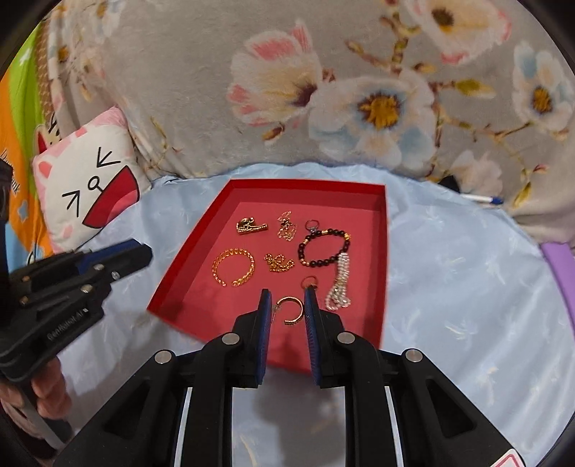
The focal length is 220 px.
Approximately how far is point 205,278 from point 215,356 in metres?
0.24

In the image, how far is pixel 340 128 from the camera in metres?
0.34

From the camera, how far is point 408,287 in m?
0.24

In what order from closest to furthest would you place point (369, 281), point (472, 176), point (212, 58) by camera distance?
point (369, 281)
point (212, 58)
point (472, 176)

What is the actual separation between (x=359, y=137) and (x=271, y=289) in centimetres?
28.6

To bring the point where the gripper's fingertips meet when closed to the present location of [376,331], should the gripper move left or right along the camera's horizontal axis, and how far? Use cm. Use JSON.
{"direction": "right", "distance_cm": 7.7}

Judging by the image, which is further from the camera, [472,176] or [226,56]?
[472,176]

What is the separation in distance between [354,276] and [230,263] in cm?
16.2

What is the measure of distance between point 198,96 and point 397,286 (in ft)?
1.52

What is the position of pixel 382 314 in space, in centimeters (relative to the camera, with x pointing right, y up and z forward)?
(8.0, -6.3, 17.2)

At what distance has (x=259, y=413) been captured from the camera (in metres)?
0.16

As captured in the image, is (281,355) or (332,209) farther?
(332,209)

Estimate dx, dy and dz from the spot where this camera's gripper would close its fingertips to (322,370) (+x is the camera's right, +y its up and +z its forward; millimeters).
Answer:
(10, -7, -64)

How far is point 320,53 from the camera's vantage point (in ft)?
0.76

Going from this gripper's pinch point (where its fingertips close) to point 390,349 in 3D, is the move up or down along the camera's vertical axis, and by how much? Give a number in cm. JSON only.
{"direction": "down", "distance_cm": 7.5}

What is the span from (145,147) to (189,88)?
0.27 meters

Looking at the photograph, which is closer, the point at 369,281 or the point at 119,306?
the point at 369,281

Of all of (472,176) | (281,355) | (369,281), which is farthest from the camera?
(472,176)

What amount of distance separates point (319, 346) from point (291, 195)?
11.17 inches

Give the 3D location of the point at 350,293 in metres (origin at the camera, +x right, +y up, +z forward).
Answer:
(0.069, -0.059, 0.239)

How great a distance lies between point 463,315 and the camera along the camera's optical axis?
0.20 m

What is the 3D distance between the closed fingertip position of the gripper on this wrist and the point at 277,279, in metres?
0.14

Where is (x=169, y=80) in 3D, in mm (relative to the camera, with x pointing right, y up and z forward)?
(-240, 322, 309)

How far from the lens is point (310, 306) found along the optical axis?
0.10 m

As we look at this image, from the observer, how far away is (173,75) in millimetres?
297

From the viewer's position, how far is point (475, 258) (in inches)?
9.00

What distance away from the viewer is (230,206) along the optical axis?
1.168ft
